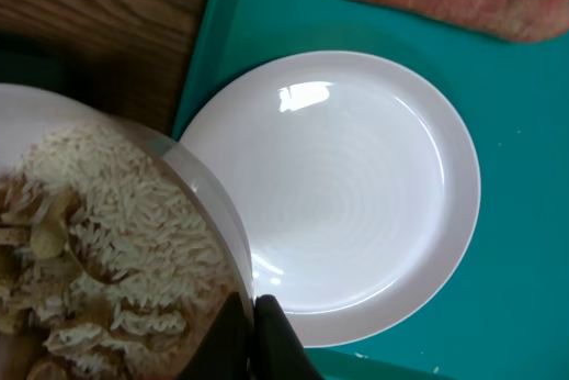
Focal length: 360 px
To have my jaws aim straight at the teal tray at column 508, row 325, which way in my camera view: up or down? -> Down, in its own frame.
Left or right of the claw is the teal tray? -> Right, that's it.
